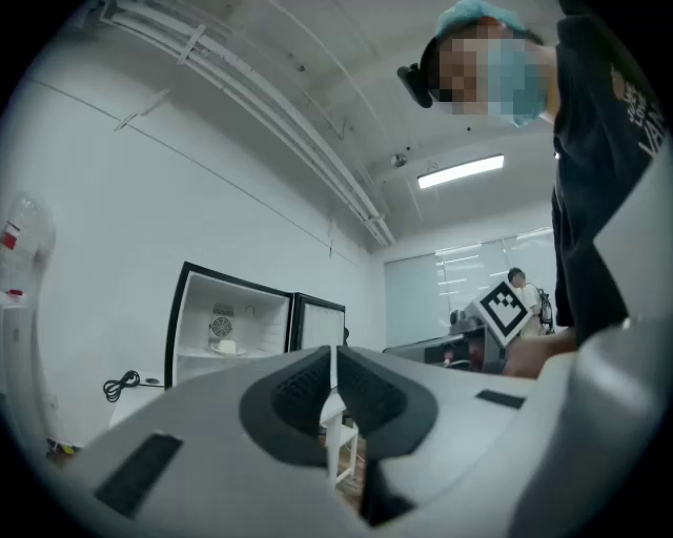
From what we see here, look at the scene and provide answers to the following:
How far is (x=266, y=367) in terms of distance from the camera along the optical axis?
0.070 meters

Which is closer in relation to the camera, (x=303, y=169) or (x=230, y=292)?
(x=230, y=292)

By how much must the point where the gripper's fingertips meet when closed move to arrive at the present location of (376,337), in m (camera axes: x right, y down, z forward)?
(0.705, 1.182, 2.487)

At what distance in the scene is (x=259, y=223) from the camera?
129.9 cm

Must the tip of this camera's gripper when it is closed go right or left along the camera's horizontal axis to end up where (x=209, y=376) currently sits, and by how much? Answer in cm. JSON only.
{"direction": "left", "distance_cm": 6.5}

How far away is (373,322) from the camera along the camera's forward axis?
274.3 cm

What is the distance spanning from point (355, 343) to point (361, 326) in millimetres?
300

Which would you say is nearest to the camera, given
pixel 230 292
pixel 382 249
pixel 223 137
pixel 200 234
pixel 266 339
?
pixel 230 292

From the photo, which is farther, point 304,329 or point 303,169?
point 303,169

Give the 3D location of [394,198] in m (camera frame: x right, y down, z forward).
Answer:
(1.135, -1.346, 2.829)

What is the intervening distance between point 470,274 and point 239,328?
9.875 feet

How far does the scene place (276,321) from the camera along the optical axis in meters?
0.618

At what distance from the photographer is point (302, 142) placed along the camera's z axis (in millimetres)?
1261

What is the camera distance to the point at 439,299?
231.3cm

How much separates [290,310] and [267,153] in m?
1.737

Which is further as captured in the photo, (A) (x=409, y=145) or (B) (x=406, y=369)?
(A) (x=409, y=145)

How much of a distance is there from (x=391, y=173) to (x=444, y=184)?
110.5cm

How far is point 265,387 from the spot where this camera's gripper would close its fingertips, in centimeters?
6.8

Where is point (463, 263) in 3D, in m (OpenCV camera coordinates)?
(2.113, -0.070, 2.233)

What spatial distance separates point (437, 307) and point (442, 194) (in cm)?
207.2

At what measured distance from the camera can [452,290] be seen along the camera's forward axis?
7.307 ft

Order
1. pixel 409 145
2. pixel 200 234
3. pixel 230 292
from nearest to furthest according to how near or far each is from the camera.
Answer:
pixel 230 292
pixel 200 234
pixel 409 145

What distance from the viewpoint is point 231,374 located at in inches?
2.27

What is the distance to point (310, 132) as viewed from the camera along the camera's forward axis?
3.959 ft

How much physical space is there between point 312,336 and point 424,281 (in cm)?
251.0

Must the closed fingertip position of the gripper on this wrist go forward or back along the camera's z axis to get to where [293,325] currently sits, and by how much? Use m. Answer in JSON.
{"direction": "forward", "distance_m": 0.470}

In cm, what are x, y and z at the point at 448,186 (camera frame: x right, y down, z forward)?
(203.1, -146.9, 234.0)
